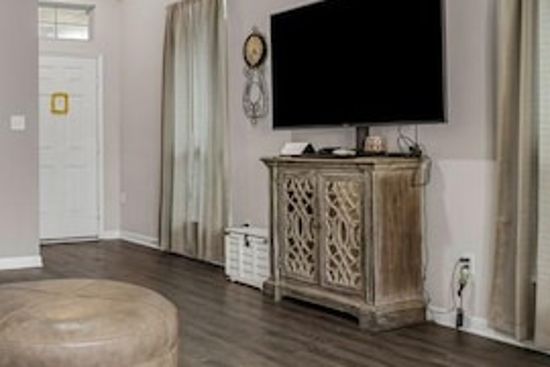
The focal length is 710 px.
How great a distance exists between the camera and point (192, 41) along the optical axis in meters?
6.39

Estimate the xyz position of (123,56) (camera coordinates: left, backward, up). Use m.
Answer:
(1.67, -7.58, 1.40)

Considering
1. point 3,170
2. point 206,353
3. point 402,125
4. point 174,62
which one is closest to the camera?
point 206,353

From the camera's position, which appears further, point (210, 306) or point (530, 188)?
point (210, 306)

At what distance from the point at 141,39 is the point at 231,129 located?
1.89m

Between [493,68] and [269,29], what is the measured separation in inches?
72.0

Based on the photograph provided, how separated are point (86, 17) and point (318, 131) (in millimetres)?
3639

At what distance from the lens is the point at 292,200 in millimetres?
4830

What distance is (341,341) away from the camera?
3.99 m

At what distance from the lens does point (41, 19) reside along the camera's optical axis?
7219 mm

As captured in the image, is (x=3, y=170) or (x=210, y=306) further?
(x=3, y=170)

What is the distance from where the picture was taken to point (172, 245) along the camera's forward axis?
6716 mm

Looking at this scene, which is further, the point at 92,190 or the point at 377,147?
the point at 92,190

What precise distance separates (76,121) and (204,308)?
362 centimetres

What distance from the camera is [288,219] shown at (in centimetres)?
486

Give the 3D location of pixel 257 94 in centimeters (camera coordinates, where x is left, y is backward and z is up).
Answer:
(16, -574, 72)

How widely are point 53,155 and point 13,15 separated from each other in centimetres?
207

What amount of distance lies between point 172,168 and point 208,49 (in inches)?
48.2

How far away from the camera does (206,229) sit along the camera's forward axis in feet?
20.5

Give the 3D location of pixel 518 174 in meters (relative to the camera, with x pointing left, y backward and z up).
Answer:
(-1.19, -3.93, 0.06)

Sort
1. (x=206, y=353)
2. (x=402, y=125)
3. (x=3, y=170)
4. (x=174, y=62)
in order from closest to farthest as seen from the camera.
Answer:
(x=206, y=353) < (x=402, y=125) < (x=3, y=170) < (x=174, y=62)

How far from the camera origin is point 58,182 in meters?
7.37

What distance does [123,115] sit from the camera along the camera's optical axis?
25.1 ft
